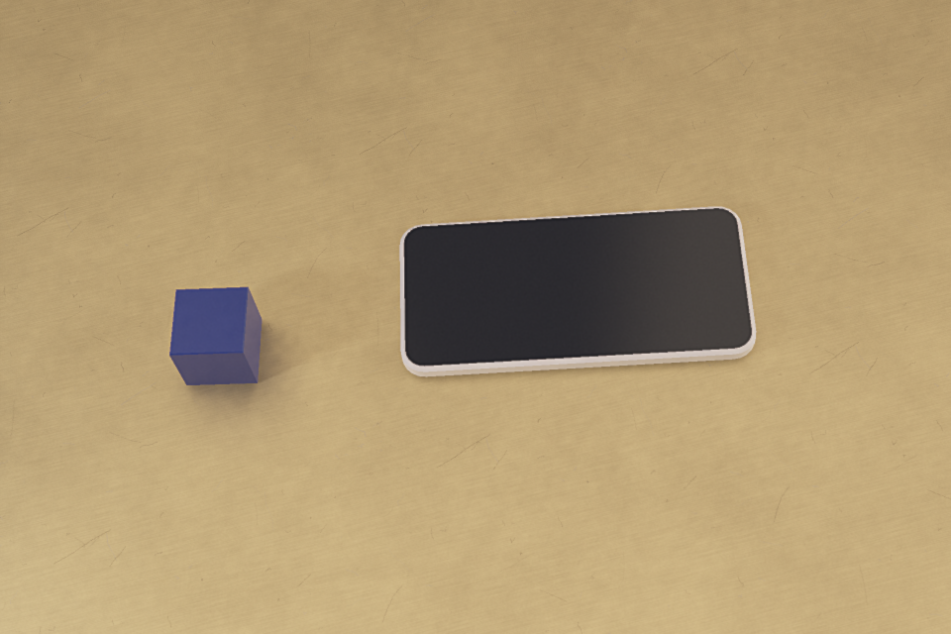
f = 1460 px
The real-world distance between the phone @ x=575, y=291 and the block @ x=216, y=336 is approximately 15.8cm.
The real-world distance between the spot at pixel x=456, y=192 and the spot at pixel x=794, y=571 is approximately 23.2cm.
The real-world distance between the spot at pixel x=675, y=550 and the spot at pixel x=590, y=267 is approximately 13.3cm.
The real-world distance between the spot at pixel x=475, y=314 and the spot at pixel x=562, y=254 is approximately 4.9cm.
The estimated depth of the phone @ x=575, y=291 from the camera is 64.9cm.
Along the camera's viewing axis, the block @ x=216, y=336 is 62.4cm out.
